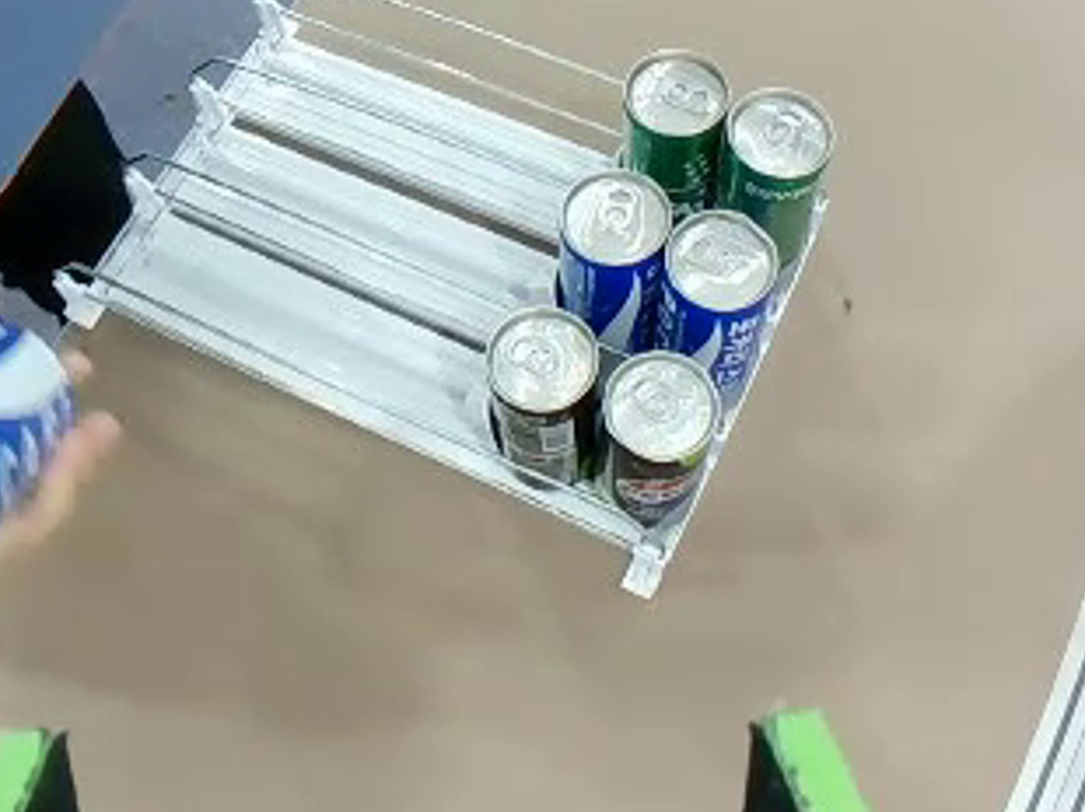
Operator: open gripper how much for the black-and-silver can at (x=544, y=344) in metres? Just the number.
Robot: 0.045
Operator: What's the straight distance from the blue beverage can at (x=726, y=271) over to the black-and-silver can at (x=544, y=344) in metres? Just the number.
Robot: 0.088
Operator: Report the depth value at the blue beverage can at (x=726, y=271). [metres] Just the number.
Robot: 0.550
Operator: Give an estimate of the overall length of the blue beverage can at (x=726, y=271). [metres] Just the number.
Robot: 0.070
